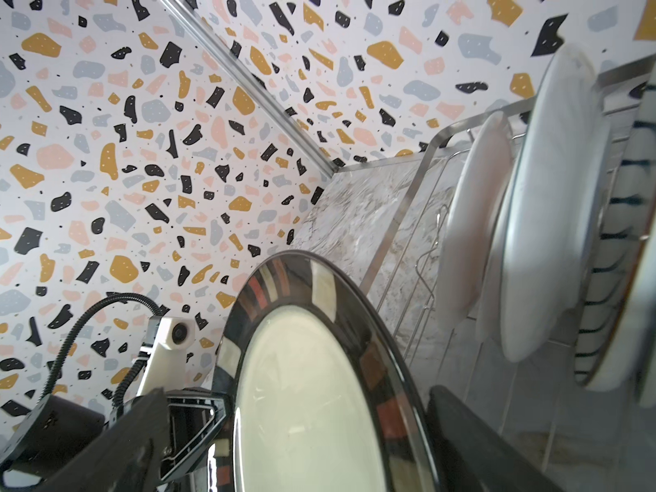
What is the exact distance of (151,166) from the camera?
625 millimetres

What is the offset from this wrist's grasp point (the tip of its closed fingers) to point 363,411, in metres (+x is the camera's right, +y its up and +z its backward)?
(0.025, -0.018, -0.030)

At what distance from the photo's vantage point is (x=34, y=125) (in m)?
0.508

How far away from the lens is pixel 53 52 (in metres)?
0.509

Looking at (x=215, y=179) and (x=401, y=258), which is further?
(x=215, y=179)

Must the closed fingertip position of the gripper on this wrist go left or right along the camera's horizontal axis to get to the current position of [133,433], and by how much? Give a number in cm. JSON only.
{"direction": "left", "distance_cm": 4.4}

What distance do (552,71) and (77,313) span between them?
0.849 m

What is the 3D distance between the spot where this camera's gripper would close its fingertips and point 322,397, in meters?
0.069

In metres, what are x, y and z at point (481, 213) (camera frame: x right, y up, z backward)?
(0.102, 0.020, -0.200)

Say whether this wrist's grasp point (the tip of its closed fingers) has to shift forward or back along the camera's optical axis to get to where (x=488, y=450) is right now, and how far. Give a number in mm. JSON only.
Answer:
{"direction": "back", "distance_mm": 23}

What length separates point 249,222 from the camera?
0.762 metres

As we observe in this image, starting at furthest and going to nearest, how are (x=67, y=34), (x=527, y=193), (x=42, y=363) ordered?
1. (x=42, y=363)
2. (x=67, y=34)
3. (x=527, y=193)

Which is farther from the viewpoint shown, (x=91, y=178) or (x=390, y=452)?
(x=91, y=178)

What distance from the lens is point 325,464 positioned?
147mm

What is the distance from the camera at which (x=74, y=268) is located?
1.866 feet

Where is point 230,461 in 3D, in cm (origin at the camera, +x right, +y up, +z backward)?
(-8.2, -16.7, -22.1)

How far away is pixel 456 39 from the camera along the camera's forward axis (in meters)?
0.392

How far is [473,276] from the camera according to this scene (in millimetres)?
211

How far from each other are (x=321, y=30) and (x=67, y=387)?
90.2 centimetres

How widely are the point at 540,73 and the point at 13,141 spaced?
36.25 inches

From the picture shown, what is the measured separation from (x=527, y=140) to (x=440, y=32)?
0.343 meters

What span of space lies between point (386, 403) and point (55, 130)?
792 mm

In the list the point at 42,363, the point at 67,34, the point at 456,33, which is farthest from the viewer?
the point at 42,363

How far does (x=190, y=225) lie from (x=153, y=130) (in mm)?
228

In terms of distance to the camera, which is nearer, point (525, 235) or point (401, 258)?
point (525, 235)

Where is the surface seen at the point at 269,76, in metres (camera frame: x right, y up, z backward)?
(-0.147, 0.386, -0.660)

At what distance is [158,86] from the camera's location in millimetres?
611
